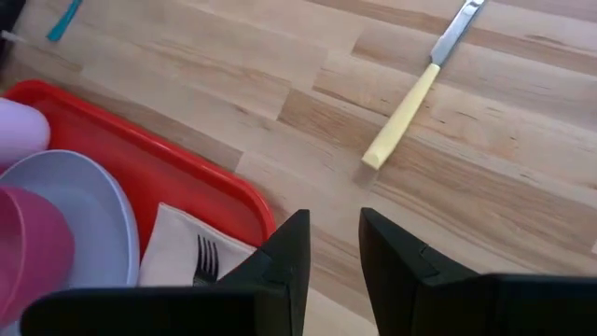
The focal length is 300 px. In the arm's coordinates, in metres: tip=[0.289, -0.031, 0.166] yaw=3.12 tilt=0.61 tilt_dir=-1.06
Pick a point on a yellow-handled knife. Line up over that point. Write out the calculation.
Yellow-handled knife: pixel (403, 113)
Where the gripper would land: (381, 217)
Offset right in the picture: about 0.023 m
Offset up in the picture: about 0.094 m
Picture right, in the arm's axes = (cos(yaw), sin(yaw)) = (cos(3.12), sin(3.12)) = (-1.000, 0.022)
Picture up, in the arm's axes = (-sin(yaw), cos(yaw)) = (-0.022, -1.000)
Move = offset right * picture right + offset up * picture up = 0.023 * (-1.000, 0.022) + 0.094 * (-0.022, -1.000) = (-0.025, -0.093) m
Target = tip + move = (0.289, -0.031) + (-0.025, -0.093) = (0.264, -0.124) m
Distance to move = sqrt((-0.025)^2 + (-0.093)^2) = 0.096 m
Lined up to begin with (within 0.02 m)? 0.096 >= 0.02, so no
